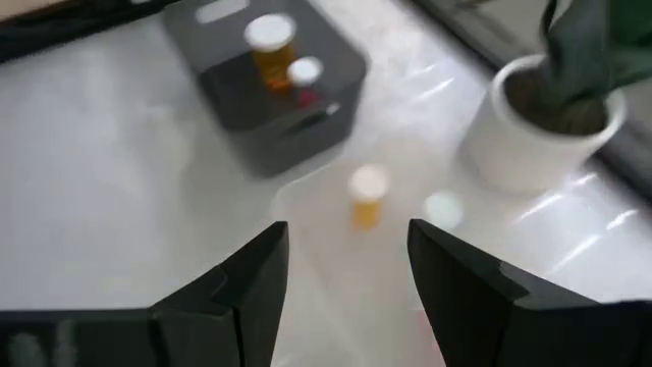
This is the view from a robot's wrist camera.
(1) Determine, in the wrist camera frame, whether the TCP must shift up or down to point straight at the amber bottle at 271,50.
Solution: up
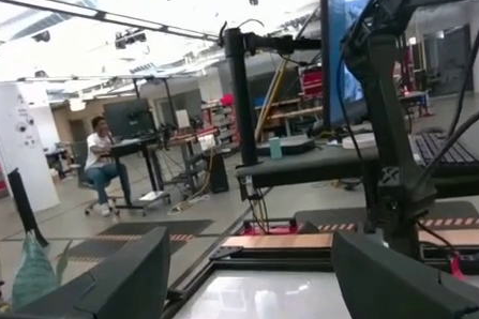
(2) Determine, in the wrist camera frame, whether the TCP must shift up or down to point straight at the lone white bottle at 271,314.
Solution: down
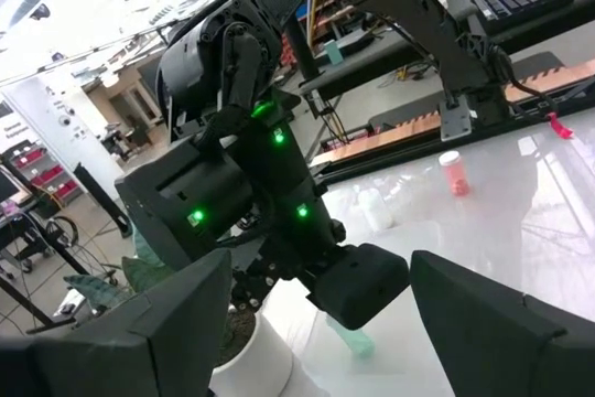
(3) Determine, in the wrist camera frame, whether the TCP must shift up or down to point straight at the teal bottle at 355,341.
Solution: down
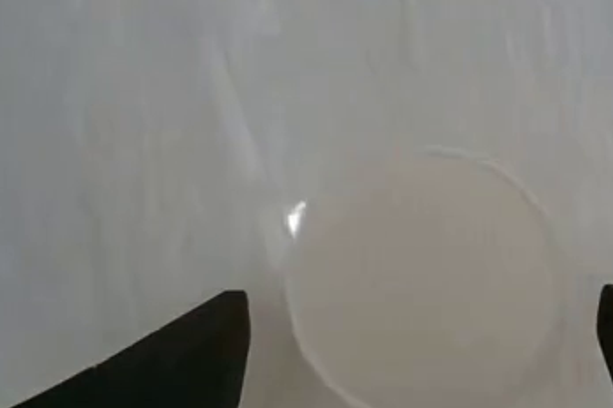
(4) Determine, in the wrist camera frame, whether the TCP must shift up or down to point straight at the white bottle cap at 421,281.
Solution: up
